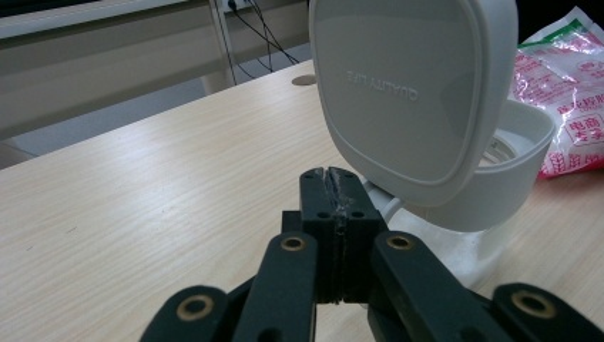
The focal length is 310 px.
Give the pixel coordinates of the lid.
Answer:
(409, 91)

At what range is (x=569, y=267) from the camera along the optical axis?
0.651 feet

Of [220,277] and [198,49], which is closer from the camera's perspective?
[220,277]

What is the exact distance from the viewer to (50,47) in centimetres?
126.8

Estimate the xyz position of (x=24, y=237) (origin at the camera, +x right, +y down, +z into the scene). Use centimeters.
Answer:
(-24.9, 5.9, 27.5)

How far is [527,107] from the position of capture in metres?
0.157

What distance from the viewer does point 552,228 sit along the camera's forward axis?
0.224 metres

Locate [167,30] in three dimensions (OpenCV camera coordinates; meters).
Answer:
(-0.625, -0.652, 1.424)

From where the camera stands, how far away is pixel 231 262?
0.230 meters

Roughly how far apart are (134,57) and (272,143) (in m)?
1.386

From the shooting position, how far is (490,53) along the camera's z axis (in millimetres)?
75

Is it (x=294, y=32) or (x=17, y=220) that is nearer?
(x=17, y=220)

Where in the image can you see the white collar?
(523,153)

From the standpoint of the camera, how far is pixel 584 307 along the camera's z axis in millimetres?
178

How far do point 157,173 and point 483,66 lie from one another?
0.333 metres

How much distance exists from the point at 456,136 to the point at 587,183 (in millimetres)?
251

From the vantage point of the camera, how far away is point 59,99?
1.367 meters

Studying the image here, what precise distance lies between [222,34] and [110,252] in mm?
1507

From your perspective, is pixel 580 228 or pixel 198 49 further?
pixel 198 49
